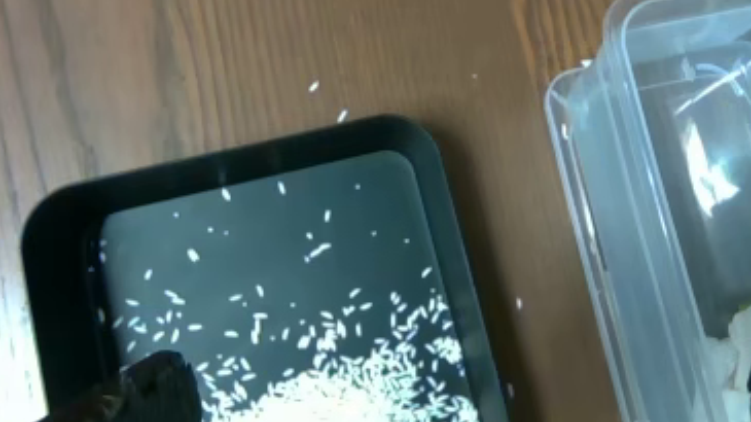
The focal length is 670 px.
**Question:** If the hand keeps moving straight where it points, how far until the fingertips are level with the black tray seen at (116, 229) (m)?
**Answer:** It's 0.203 metres.

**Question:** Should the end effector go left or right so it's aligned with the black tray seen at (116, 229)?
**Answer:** Left.

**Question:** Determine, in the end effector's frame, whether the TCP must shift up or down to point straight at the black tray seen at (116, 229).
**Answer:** It's down in the gripper's frame.

